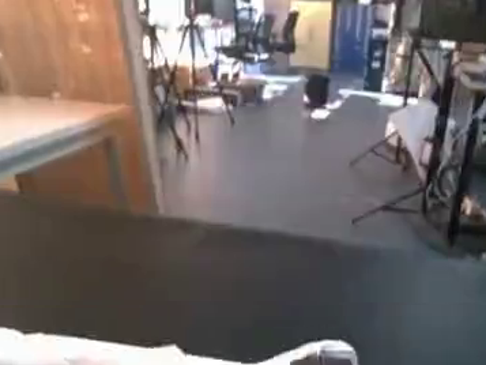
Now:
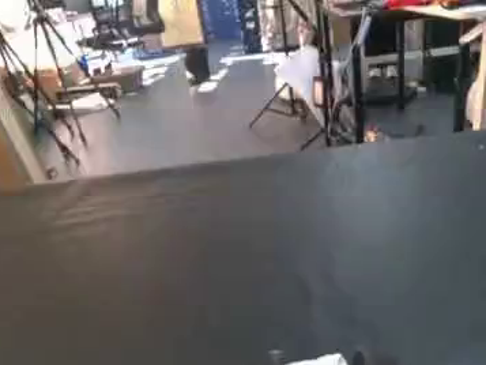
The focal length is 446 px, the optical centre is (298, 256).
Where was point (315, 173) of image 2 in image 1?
[411, 289]
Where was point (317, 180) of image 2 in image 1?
[412, 298]
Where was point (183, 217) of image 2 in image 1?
[286, 301]
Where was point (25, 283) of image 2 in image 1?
[149, 328]
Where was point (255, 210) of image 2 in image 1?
[350, 314]
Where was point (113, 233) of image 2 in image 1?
[226, 299]
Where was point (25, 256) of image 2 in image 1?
[152, 299]
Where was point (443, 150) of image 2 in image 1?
out of view
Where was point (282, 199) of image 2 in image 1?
[376, 310]
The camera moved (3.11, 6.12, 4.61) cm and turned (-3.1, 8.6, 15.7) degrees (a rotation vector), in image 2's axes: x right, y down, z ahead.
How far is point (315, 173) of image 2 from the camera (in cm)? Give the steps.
Same point in image 1: (411, 289)
Lens distortion: small
Corrected for the turn = (411, 289) rotated by (3.1, -8.6, -15.7) degrees = (344, 243)
Disparity in y = 243 - 173 = 70 px
Pixels from centre = 243 - 256 = -13 px
Depth = (focal length * move down - pixels from centre * move ahead) / disparity = (446 * 6.12 - (-13) * 4.61) / 70 = (2729.52 - (-59.93)) / 70 = 2789.45 / 70 = 39.8 cm
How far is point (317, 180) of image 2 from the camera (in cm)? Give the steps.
Same point in image 1: (412, 298)
Lens distortion: small
Corrected for the turn = (412, 298) rotated by (3.1, -8.6, -15.7) degrees = (347, 251)
Disparity in y = 251 - 180 = 71 px
Pixels from centre = 251 - 256 = -5 px
Depth = (focal length * move down - pixels from centre * move ahead) / disparity = (446 * 6.12 - (-5) * 4.61) / 71 = (2729.52 - (-23.05)) / 71 = 2752.57 / 71 = 38.8 cm
